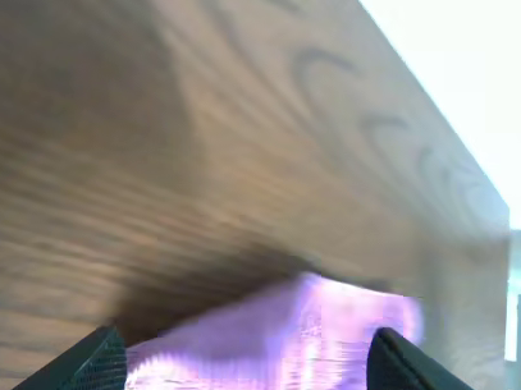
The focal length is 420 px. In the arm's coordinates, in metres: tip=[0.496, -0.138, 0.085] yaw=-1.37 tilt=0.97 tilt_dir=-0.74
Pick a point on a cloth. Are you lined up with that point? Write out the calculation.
Cloth: pixel (246, 386)
Where the gripper would land if lowered vertically: (48, 295)
Offset right in the image ≈ 0.104 m
Offset up in the image ≈ -0.060 m
Image right, in the arm's axes = (cos(yaw), sin(yaw)) = (cos(-1.37), sin(-1.37)) = (0.199, -0.980)
Image up, in the arm's axes = (-sin(yaw), cos(yaw)) = (0.980, 0.199)
Move = offset right × image right + offset up × image up = 0.104 × (0.199, -0.980) + (-0.060) × (0.980, 0.199) = (-0.038, -0.114) m
New position = tip + move = (0.496, -0.138) + (-0.038, -0.114) = (0.458, -0.252) m
Distance to move = √((-0.038)² + (-0.114)²) = 0.120 m
Lined up (within 0.02 m)? 0.120 ≥ 0.02, so no
